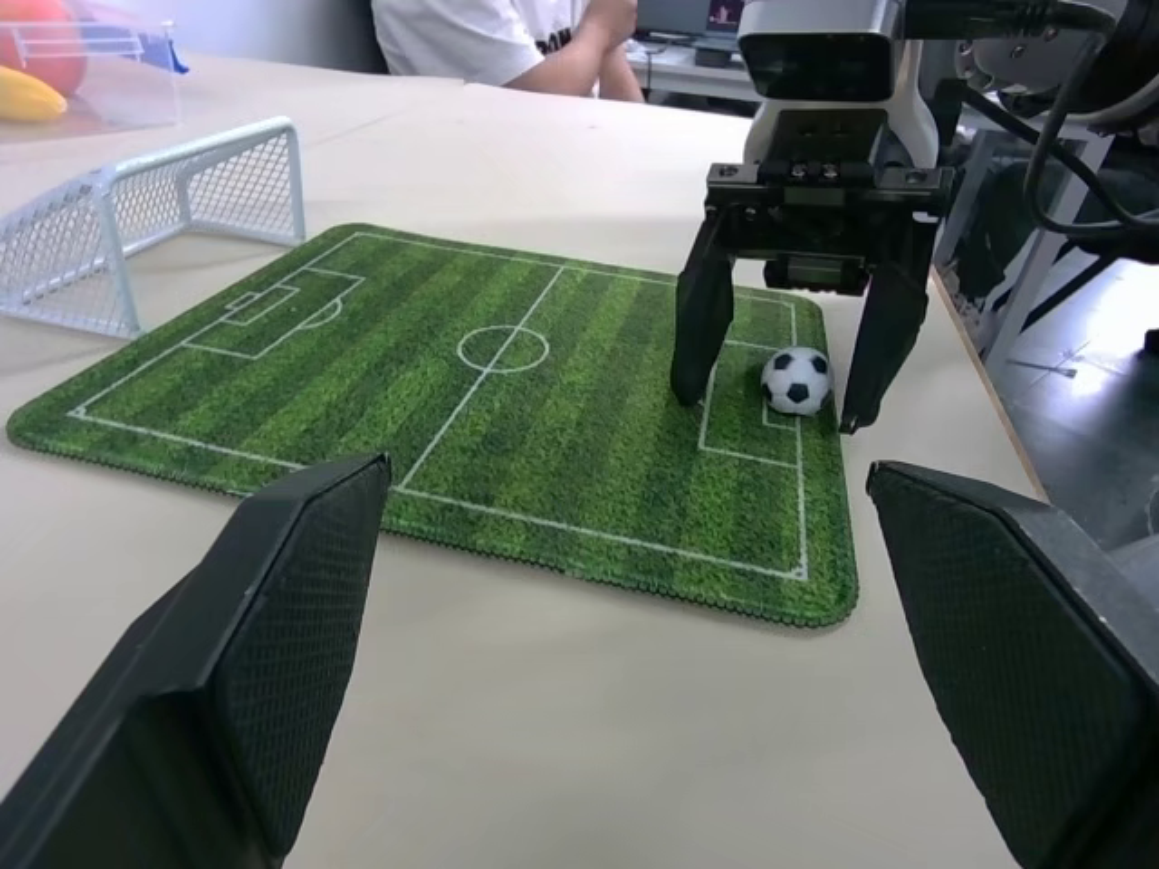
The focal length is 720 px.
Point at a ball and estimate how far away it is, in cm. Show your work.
Pixel: (794, 379)
Opposite edges: (759, 380), (832, 380)
Size in the image = 832 - 759 = 73 px
True size ~ 2.3 cm
Depth = focal length * true size / size in the image = 720 * 2.3 / 73 = 22.7 cm
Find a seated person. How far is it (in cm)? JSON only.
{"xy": [509, 37], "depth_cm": 112.5}
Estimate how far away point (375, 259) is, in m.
0.329
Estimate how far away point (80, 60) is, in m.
0.496
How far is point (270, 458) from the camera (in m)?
0.199
